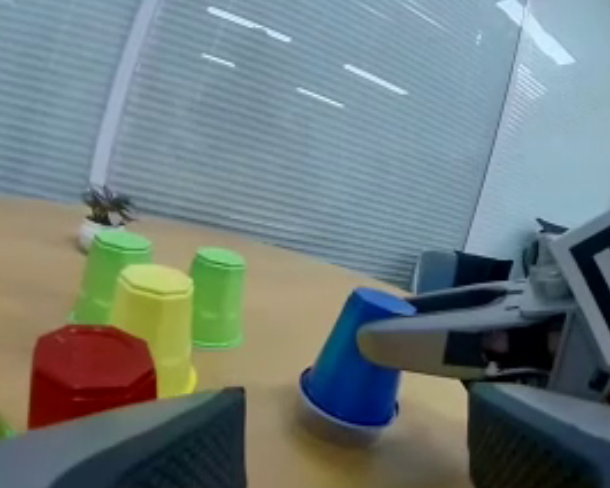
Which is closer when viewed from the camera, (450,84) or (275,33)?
(275,33)

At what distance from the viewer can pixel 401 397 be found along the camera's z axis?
295 millimetres

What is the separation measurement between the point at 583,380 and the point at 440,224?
39.01 inches

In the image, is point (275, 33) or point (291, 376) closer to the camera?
point (291, 376)

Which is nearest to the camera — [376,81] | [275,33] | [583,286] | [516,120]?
[583,286]

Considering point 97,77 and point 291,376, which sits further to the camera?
point 97,77

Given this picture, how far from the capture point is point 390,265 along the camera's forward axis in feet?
3.41

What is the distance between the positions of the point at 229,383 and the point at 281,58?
2.538 ft

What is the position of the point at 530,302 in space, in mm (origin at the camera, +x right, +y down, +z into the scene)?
(112, 31, 150)

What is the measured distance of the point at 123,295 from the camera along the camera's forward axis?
20.9 centimetres

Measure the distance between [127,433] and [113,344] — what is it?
0.09 metres

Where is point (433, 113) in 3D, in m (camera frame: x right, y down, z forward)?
(0.383, -0.398, 0.958)

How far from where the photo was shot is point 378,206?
977mm

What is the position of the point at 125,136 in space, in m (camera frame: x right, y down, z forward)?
(-0.409, -0.233, 0.741)

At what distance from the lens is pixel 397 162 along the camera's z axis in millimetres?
958

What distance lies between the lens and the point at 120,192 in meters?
0.77

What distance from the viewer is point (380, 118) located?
35.79 inches

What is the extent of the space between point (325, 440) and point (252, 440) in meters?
0.05

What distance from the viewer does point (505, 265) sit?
1.01 metres

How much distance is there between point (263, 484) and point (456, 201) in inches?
42.00

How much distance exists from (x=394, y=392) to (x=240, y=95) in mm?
764

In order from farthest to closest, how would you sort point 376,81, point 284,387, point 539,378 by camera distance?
point 376,81, point 284,387, point 539,378

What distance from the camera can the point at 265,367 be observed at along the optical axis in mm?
298
